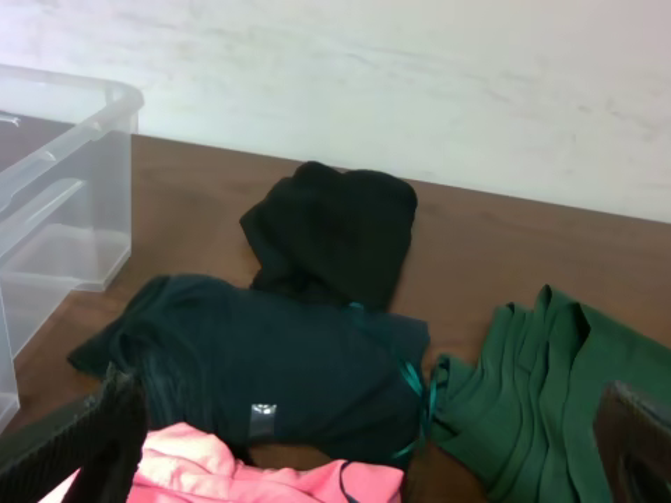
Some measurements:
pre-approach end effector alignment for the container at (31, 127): Left 26 cm / up 1 cm
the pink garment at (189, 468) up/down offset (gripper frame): Down 11 cm
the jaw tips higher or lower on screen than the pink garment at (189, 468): Higher
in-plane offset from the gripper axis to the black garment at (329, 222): Left 3 cm / down 6 cm
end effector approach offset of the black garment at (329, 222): 27 cm
